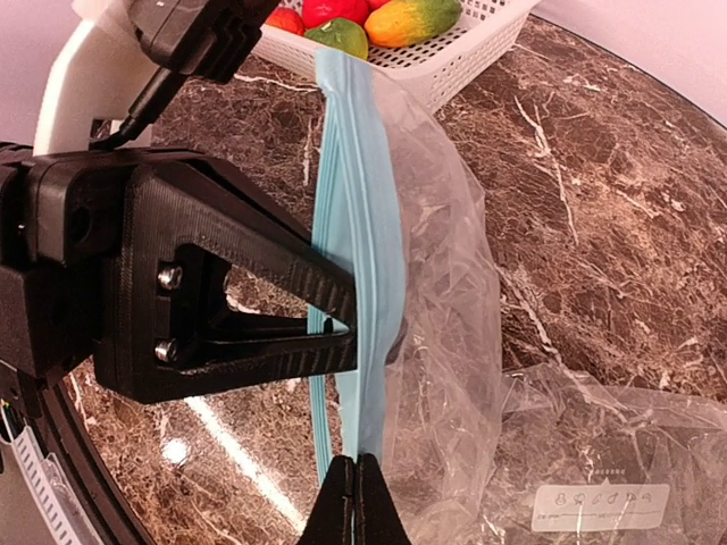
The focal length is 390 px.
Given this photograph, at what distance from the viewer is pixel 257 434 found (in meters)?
0.270

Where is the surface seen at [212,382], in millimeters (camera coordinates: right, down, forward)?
(-39, 30, 100)

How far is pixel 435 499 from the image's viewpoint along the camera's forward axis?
22.0cm

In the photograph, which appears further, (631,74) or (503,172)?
(631,74)

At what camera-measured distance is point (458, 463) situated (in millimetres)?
222

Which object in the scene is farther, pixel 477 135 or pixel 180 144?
pixel 180 144

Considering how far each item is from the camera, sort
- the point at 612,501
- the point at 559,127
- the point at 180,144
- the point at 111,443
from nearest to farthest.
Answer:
the point at 612,501, the point at 111,443, the point at 559,127, the point at 180,144

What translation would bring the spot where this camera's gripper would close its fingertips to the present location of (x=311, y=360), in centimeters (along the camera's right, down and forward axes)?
(-1.1, -2.8, 1.0)

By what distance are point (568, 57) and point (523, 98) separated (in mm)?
108

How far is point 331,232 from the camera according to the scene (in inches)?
3.87

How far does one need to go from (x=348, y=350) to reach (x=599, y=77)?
43.6 centimetres

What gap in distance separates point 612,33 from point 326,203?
0.508 meters

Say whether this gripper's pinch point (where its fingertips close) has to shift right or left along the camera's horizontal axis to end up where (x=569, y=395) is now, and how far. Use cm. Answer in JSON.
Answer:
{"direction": "right", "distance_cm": 15.3}

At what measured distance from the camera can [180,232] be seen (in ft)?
0.280

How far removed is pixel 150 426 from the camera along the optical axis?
286mm

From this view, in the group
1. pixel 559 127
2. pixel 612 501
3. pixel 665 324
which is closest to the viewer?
pixel 612 501

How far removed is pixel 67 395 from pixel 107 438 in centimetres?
7.6

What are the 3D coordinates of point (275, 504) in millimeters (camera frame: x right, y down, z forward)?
(-57, 169, 247)

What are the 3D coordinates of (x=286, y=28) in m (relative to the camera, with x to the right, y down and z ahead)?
(-0.076, -0.280, 0.383)

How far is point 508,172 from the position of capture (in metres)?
0.314

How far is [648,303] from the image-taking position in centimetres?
24.8

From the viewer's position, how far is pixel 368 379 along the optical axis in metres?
0.097

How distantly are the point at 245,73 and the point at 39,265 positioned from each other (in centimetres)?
44.8

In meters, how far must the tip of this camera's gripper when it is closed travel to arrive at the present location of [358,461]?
0.009

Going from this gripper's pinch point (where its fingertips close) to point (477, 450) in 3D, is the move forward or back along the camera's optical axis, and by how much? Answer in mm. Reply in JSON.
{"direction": "forward", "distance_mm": 130}

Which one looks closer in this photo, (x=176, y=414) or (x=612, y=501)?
(x=612, y=501)

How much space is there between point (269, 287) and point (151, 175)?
0.235 meters
